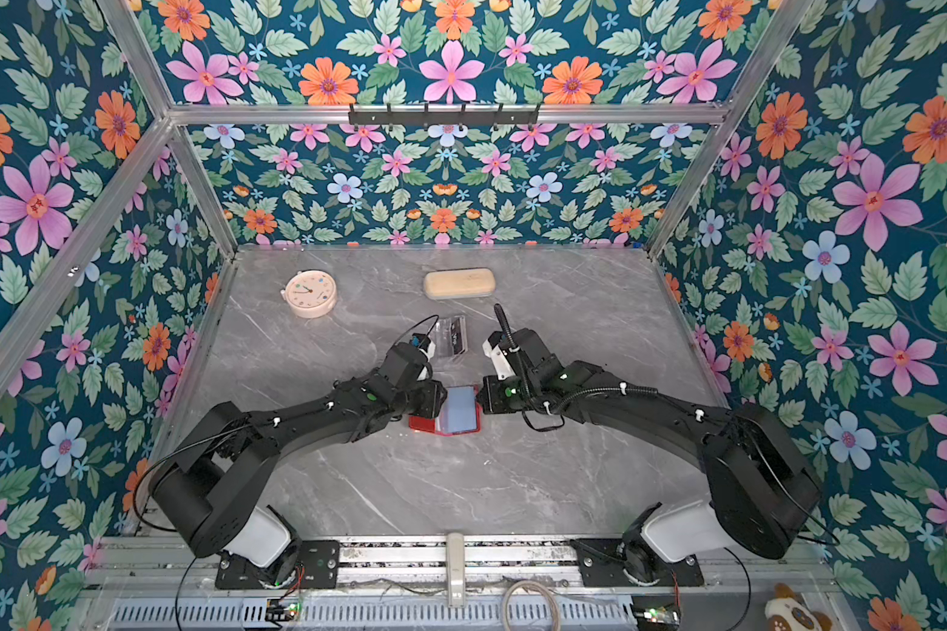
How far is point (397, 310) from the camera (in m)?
1.107
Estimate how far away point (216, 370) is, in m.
1.012
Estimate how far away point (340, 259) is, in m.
1.210
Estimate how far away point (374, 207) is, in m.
1.165
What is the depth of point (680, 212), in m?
1.143
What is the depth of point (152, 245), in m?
0.947
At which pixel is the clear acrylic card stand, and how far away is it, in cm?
(451, 333), 99.8 cm
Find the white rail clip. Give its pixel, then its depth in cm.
(455, 540), 74.4 cm
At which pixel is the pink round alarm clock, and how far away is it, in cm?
(310, 293), 110.5 cm
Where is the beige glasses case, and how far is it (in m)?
(451, 282), 1.106 m
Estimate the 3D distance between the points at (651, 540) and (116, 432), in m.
0.932
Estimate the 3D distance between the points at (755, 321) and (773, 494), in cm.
59.9
